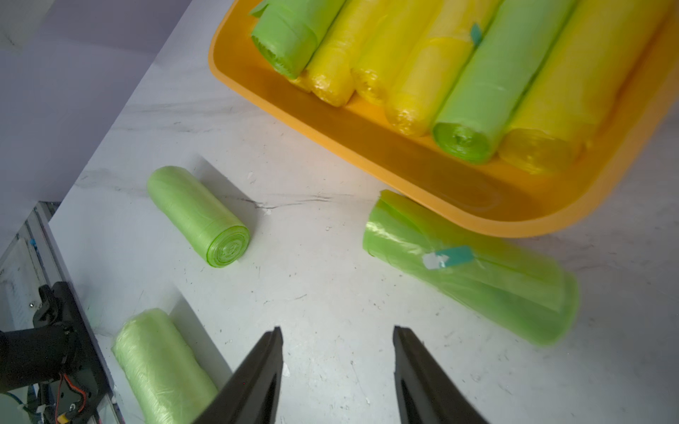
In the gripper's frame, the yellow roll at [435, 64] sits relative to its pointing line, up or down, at 10 cm up.
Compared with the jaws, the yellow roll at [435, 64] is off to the right.
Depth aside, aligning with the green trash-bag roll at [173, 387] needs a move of 15 cm to the left and 14 cm down.
